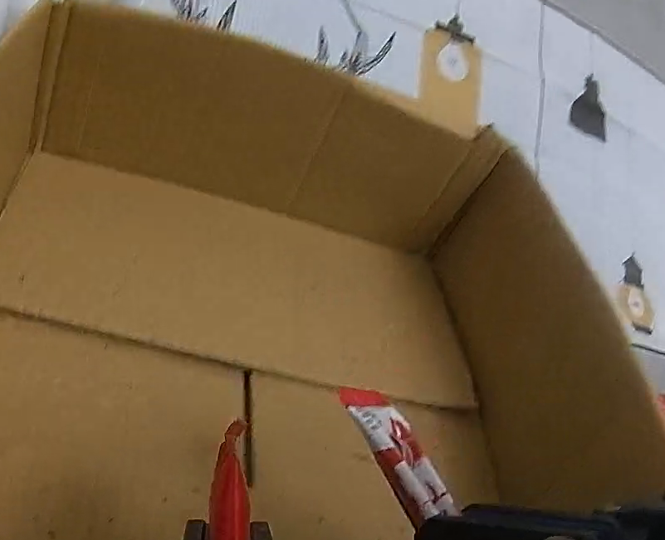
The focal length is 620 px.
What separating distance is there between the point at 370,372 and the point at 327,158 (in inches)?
5.06

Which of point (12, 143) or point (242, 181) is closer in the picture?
point (12, 143)

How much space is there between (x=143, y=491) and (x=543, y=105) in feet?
1.613

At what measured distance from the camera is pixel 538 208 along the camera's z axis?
0.334 m

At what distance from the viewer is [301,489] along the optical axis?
0.801 ft

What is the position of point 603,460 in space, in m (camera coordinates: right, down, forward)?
(0.119, 0.075, 0.238)

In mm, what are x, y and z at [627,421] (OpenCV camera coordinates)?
(127, 57, 235)

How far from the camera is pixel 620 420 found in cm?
23.8

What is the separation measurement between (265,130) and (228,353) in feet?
0.443

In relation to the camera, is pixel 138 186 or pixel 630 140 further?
pixel 630 140

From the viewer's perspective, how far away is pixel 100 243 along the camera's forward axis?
0.965 ft

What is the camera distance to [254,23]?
0.433 m

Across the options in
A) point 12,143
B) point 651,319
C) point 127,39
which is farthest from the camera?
point 651,319

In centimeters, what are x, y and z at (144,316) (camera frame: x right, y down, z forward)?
(-8.6, 2.0, 27.3)

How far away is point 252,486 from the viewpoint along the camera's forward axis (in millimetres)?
235

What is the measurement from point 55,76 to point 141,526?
0.784 ft

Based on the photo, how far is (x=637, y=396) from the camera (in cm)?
23.5

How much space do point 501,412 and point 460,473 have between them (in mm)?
41

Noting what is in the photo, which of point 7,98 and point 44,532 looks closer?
point 44,532

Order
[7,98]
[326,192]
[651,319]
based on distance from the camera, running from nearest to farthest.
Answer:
1. [7,98]
2. [326,192]
3. [651,319]

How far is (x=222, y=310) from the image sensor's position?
29.8cm

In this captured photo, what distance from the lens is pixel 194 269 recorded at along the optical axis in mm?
311

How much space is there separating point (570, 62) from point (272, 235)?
0.391m
